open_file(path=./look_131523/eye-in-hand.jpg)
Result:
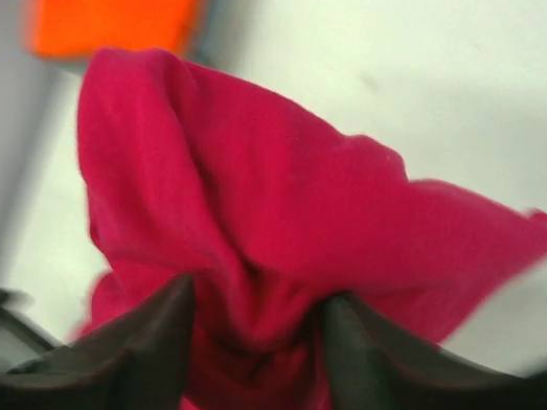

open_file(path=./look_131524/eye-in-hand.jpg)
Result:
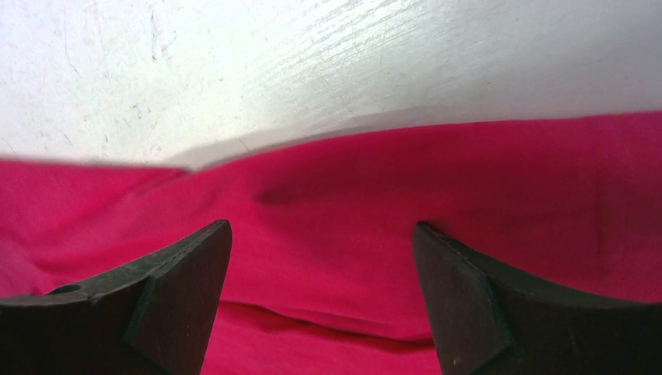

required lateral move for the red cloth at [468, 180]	right
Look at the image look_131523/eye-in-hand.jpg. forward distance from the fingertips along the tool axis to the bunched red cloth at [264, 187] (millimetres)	12
